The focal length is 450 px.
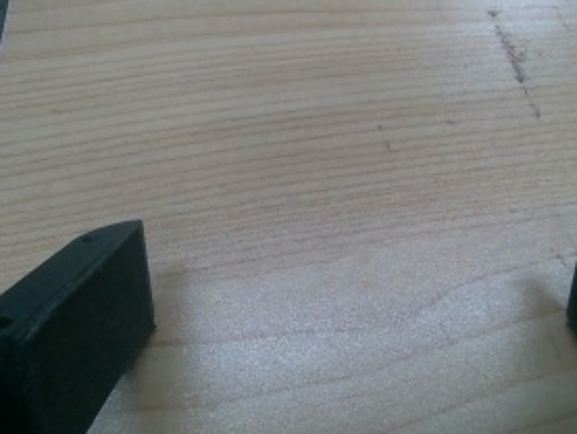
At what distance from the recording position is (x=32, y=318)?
59 millimetres

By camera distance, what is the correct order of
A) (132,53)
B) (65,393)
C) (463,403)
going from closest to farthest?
(65,393)
(463,403)
(132,53)

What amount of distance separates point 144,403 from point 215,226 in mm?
41

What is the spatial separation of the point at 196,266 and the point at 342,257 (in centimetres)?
3.4

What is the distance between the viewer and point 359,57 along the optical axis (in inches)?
5.17

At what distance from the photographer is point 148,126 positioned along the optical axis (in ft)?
0.41

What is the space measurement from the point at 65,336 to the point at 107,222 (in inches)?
2.04

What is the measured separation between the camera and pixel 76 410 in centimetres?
6.6

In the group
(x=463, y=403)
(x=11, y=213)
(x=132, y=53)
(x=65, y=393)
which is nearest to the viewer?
(x=65, y=393)

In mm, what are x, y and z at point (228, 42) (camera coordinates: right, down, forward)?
(-18, -53, 137)

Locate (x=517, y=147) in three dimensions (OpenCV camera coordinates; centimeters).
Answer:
(6.0, -1.8, 11.5)

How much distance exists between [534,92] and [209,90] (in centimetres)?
9.1

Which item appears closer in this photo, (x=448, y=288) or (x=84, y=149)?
(x=448, y=288)

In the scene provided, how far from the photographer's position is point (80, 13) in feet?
0.48

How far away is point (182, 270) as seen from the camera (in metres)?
0.10

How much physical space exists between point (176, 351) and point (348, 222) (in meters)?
0.05

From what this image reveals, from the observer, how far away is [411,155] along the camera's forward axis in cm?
11.5

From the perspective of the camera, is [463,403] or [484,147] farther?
[484,147]

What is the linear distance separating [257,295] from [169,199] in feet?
0.11

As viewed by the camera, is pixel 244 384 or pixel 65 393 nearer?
pixel 65 393

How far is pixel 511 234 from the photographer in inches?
4.09

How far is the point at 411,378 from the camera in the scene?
3.59 inches

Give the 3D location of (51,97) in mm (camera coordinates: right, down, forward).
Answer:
(-67, -34, 131)
